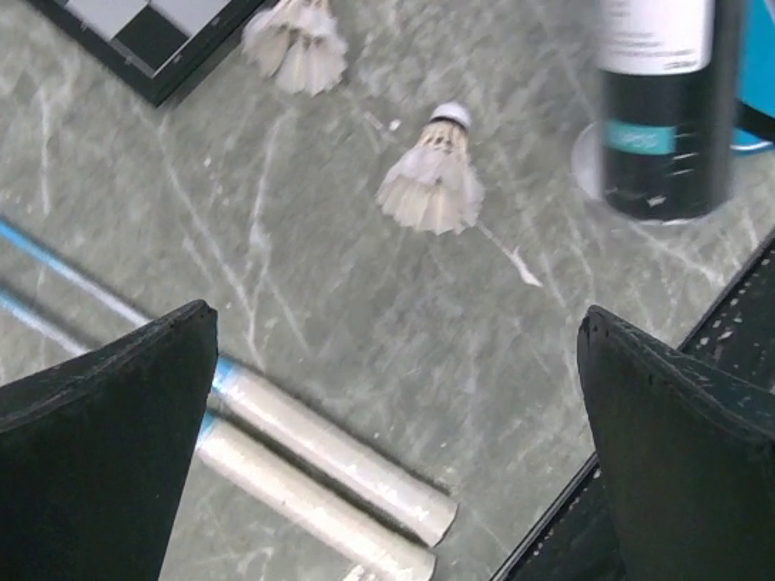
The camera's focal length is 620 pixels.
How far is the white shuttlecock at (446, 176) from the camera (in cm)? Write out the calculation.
True size ~ 5.5 cm
Edge pixels: (410, 149), (480, 203)
Size in the image = sqrt((480 - 410)**2 + (203 - 149)**2) = 88 px
Depth = focal length * true size / size in the image = 620 * 5.5 / 88 = 38.8 cm
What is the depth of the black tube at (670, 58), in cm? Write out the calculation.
True size ~ 6.1 cm
Edge pixels: (598, 55), (738, 61)
Size in the image = sqrt((738 - 598)**2 + (61 - 55)**2) = 140 px
Depth = focal length * true size / size in the image = 620 * 6.1 / 140 = 27.0 cm
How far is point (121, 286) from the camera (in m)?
0.385
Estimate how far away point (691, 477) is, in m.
0.086
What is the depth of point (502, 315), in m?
0.422
